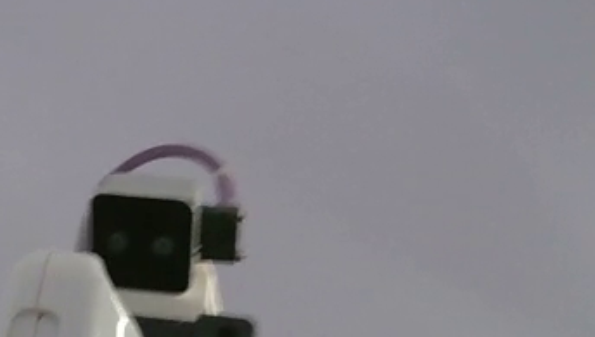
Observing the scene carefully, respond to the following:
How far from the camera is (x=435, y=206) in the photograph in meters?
0.885

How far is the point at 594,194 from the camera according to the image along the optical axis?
0.907 meters

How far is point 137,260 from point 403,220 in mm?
625

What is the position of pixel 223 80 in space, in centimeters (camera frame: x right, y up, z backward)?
(-8.7, 10.0, -87.6)

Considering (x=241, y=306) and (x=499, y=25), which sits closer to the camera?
(x=241, y=306)

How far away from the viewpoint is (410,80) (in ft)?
2.954

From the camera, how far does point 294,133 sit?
87.8 cm

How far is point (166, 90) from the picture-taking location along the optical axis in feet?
2.844

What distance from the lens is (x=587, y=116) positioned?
3.008 feet

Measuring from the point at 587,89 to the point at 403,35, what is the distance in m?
0.212

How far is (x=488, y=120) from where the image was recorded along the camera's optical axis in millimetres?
904

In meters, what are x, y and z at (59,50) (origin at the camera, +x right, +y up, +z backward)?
(-0.278, 0.139, -0.858)

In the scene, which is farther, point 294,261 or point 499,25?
point 499,25

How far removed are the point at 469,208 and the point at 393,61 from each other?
187mm

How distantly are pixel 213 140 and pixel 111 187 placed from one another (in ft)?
1.932

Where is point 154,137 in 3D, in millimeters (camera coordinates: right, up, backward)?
(-166, 36, -858)

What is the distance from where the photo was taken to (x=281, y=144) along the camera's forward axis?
2.868ft

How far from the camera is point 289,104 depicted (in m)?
0.881

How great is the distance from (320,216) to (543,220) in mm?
248

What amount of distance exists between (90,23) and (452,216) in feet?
1.543
